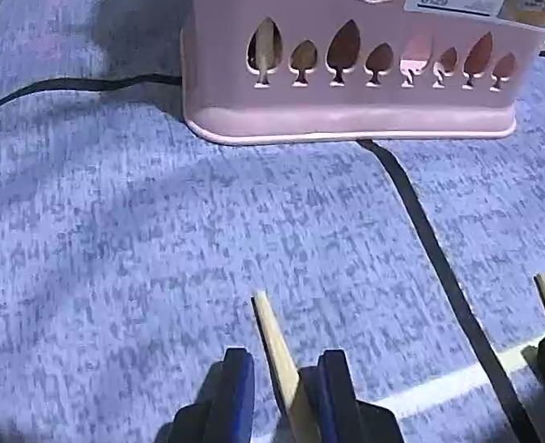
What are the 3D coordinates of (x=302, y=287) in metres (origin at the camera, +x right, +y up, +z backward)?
(0.009, -0.019, -0.143)

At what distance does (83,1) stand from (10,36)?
0.047 meters

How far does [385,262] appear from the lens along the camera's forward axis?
5.95 inches

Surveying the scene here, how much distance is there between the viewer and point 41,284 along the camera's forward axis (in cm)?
13.3

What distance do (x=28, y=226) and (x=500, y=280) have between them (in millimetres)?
154

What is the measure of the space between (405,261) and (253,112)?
76 mm

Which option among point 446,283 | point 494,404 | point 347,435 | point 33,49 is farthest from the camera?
point 33,49

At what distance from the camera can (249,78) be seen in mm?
168

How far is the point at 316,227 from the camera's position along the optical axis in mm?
157

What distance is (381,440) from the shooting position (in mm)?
84

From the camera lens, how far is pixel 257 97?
0.573ft

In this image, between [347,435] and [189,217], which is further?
[189,217]

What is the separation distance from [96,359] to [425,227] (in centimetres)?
11.1

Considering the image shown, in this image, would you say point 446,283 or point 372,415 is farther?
point 446,283

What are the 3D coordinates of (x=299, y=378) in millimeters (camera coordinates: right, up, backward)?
(7, -41, -125)

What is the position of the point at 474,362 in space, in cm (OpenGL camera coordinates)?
(5.9, -4.1, -13.3)

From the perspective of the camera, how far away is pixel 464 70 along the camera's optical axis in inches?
7.04

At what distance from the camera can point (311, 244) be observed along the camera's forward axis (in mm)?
153

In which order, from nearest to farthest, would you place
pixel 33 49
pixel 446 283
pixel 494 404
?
1. pixel 494 404
2. pixel 446 283
3. pixel 33 49

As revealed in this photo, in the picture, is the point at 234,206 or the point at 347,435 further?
the point at 234,206

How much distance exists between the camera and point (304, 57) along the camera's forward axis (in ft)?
0.541

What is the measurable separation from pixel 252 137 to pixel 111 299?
0.079 m
